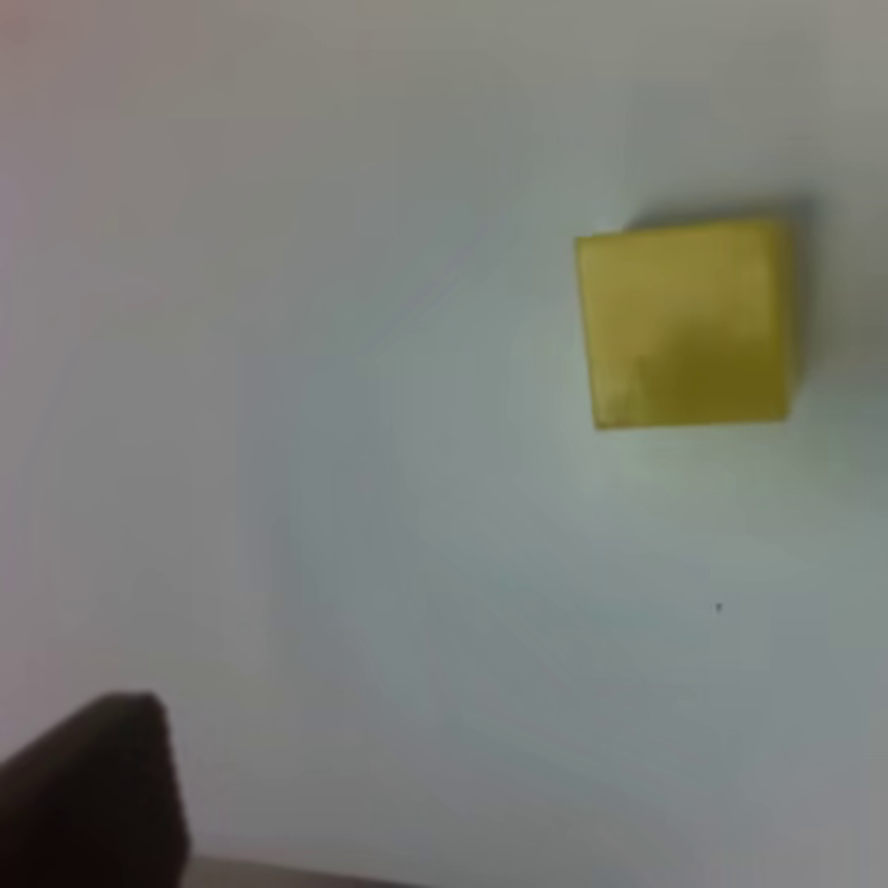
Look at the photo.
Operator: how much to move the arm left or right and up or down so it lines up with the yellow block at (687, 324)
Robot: Correction is 2.1 cm to the right and 0.6 cm up.
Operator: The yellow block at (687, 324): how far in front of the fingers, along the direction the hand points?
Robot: Something like 13.0 cm.
